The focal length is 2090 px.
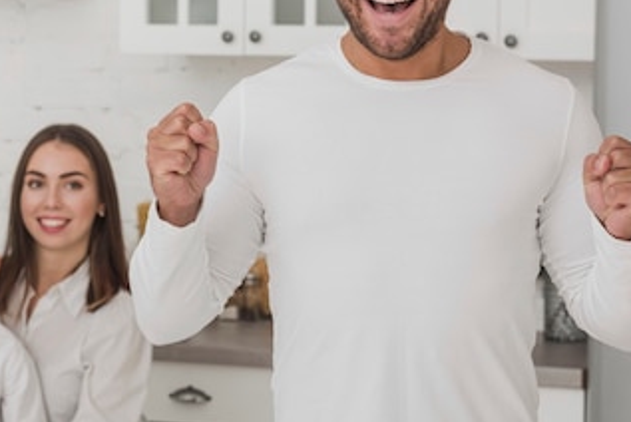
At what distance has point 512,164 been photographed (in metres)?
2.42

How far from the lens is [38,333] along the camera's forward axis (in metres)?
3.91

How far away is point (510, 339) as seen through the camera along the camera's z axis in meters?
2.41

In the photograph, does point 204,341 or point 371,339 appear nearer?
point 371,339

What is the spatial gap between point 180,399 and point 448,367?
2.13 m

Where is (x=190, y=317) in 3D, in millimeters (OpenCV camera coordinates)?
(-145, 123, 2422)

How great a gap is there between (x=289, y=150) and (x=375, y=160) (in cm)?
10

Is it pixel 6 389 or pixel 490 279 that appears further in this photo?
pixel 6 389

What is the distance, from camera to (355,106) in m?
2.43

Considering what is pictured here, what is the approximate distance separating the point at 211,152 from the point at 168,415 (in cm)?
221

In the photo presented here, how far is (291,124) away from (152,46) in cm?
231

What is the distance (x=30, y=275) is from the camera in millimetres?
3987

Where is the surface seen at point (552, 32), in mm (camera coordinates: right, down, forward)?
(493, -371, 4390)

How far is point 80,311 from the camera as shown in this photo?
392cm

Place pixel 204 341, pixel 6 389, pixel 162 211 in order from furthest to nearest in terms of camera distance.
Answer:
pixel 204 341, pixel 6 389, pixel 162 211

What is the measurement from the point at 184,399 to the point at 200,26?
0.84 meters

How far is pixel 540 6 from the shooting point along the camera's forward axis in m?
4.39

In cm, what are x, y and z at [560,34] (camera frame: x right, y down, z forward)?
(51, -37, 439)

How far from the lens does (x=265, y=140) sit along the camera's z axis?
246 cm

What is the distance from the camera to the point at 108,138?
514 centimetres

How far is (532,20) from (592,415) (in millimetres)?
834

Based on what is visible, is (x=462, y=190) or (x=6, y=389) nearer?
(x=462, y=190)

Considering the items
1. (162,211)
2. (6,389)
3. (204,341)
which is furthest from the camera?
(204,341)
